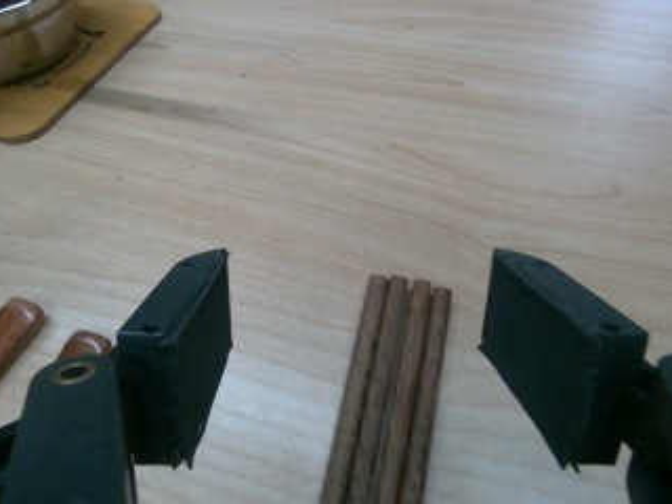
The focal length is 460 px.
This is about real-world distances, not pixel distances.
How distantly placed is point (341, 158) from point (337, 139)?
1.3 centimetres

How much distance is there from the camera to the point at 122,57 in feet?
0.87

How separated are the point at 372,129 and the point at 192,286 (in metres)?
0.16

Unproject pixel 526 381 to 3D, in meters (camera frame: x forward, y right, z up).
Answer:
(0.087, 0.036, -0.024)

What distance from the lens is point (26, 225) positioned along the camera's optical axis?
19.1 centimetres

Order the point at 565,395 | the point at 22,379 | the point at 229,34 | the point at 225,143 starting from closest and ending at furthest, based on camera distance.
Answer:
the point at 565,395 < the point at 22,379 < the point at 225,143 < the point at 229,34

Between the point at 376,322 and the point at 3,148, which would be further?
the point at 3,148

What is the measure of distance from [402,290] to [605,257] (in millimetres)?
82

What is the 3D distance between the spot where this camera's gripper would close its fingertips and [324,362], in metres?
0.05

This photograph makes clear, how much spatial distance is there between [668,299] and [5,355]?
9.18 inches

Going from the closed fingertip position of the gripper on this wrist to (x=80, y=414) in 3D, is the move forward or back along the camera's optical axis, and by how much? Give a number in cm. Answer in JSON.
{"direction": "back", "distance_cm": 5.7}

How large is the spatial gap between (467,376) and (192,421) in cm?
10.2

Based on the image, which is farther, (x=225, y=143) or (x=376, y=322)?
(x=225, y=143)

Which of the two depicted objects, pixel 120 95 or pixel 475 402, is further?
pixel 120 95

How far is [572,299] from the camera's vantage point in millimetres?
79

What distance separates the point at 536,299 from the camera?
0.08 meters

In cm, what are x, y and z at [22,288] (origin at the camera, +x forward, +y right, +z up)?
(17.2, -12.2, -1.4)

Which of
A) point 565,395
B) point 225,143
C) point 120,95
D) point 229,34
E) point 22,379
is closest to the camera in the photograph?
point 565,395

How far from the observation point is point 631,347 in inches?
2.68

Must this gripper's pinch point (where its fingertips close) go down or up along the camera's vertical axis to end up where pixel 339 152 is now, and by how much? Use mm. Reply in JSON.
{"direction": "up", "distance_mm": 53}

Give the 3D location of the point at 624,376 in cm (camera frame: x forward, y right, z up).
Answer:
(6.9, 4.3, -1.9)

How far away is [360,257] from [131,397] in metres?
0.12

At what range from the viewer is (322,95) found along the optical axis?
0.24 meters

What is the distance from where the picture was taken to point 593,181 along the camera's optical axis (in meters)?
0.20

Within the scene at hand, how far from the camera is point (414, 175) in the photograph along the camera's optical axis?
20.4cm

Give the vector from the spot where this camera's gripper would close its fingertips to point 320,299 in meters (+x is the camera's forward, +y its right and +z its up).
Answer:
(0.055, -0.011, -0.011)

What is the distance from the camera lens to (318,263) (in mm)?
177
